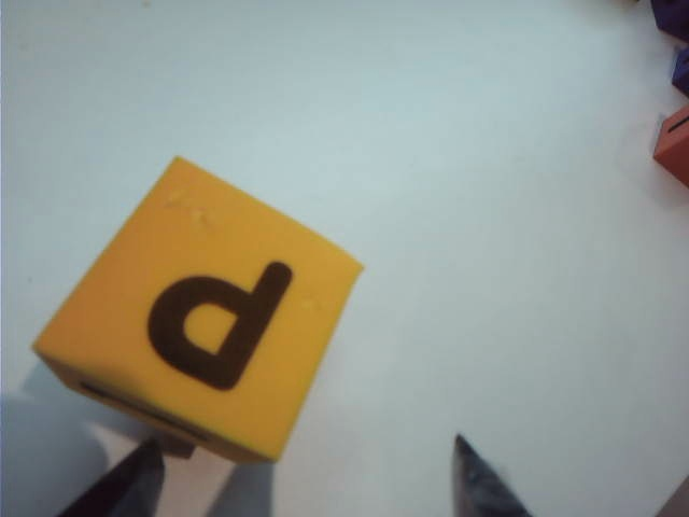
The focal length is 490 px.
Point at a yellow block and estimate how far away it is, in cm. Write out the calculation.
Position in the image: (197, 327)
Edges: (99, 258), (312, 376)
Apparent span = sqrt((312 - 99)^2 + (376 - 258)^2) = 244 px
Actual span ≈ 4.9 cm
Distance from the camera = focal length * actual span / apparent span = 490 * 4.9 / 244 = 9.8 cm
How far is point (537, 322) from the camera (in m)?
0.270
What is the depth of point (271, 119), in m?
0.253
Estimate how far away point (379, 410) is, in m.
0.216
